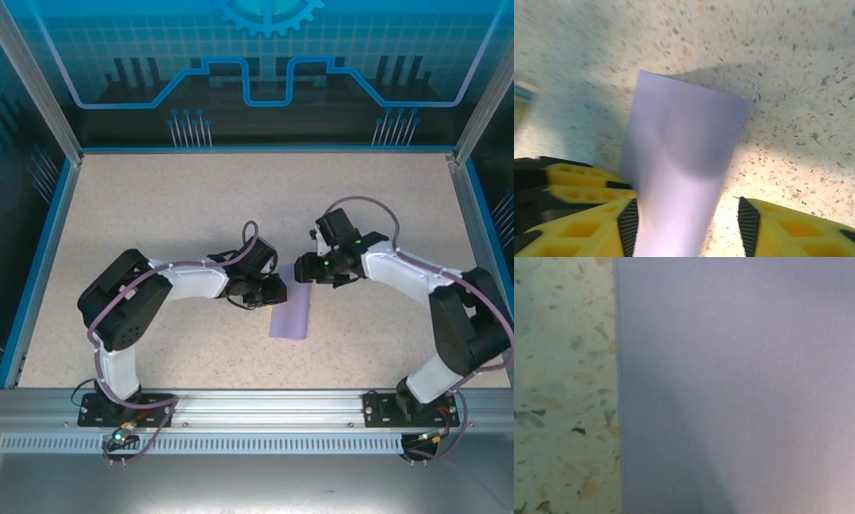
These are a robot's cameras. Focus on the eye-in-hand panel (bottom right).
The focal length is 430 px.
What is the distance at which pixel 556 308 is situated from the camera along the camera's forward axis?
2.64 inches

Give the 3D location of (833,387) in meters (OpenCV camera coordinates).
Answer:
(0.035, 0.001, 0.098)

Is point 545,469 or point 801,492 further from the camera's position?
point 801,492

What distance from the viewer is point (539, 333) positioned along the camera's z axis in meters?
0.067

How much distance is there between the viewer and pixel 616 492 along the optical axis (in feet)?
0.259

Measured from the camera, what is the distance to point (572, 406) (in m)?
0.072

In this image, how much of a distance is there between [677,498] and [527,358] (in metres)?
0.039

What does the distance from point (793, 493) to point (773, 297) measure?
1.84 inches

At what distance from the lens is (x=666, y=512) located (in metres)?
0.085

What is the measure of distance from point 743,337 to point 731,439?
0.069 ft

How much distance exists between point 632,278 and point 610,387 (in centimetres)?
1.8

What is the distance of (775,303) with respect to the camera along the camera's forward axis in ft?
0.280

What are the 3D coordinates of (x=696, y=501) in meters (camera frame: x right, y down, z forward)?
(0.002, 0.024, 0.087)

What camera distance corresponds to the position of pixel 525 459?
0.229ft

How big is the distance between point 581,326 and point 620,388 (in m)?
0.012

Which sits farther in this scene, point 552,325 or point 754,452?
point 754,452

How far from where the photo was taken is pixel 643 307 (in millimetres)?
73

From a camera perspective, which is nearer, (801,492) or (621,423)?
(621,423)

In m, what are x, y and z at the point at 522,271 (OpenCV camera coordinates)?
(-0.023, -0.016, 0.064)

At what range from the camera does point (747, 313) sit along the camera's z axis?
8.3cm

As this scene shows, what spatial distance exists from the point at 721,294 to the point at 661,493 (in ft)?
0.129
